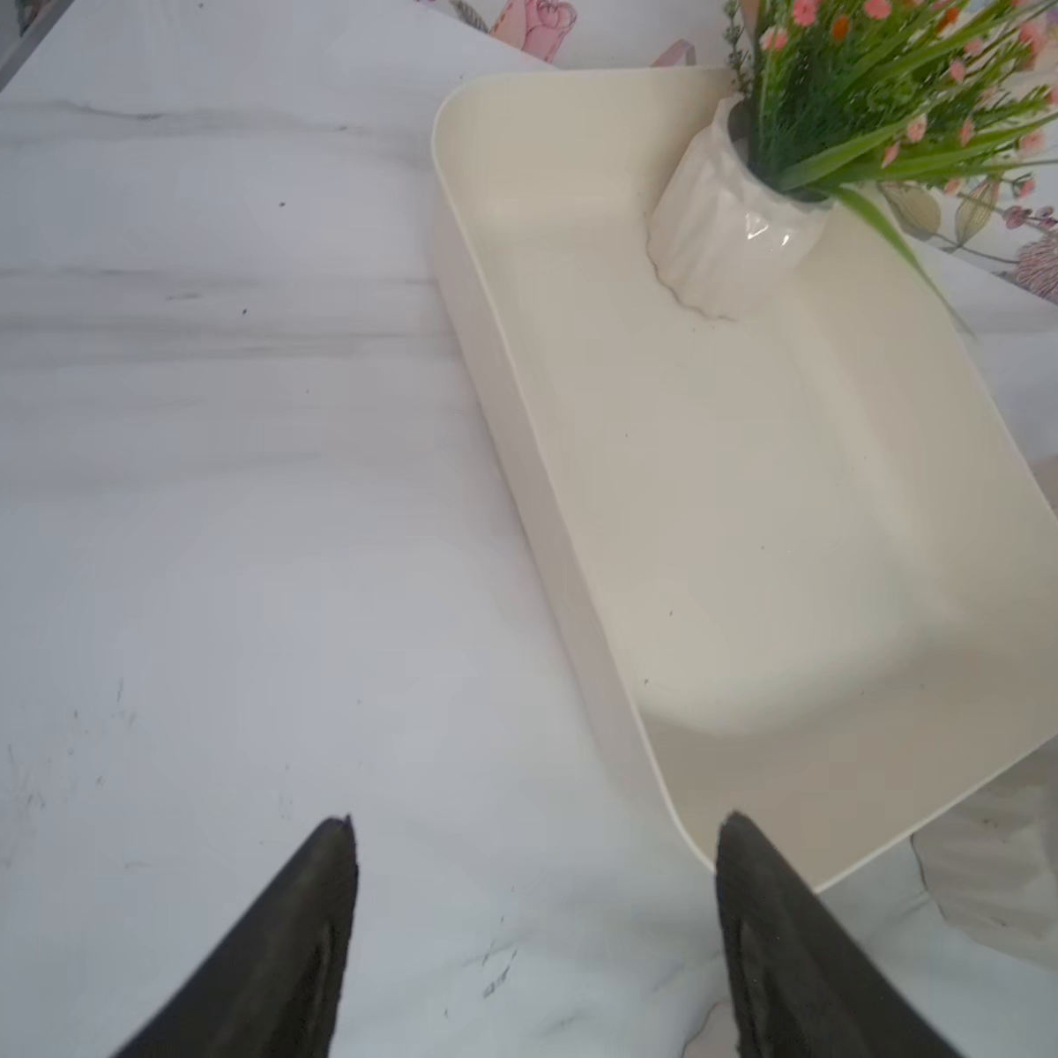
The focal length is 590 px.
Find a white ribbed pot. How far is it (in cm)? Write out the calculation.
Position in the image: (732, 233)
Opposite edges: (676, 169), (789, 272)
Size in the image = sqrt((789 - 676)^2 + (272 - 169)^2) = 153 px
True size ≈ 8.4 cm
Distance = focal length * true size / size in the image = 590 * 8.4 / 153 = 32.4 cm
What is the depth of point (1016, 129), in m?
0.247
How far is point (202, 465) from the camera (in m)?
0.276
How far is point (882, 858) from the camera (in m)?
0.307
